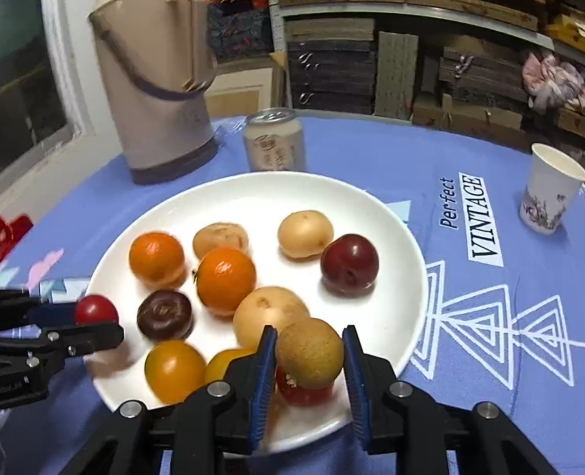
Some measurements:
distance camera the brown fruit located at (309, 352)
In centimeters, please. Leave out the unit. 10.1
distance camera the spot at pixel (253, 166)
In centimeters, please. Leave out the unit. 30.7
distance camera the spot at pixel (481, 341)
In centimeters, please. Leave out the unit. 16.1
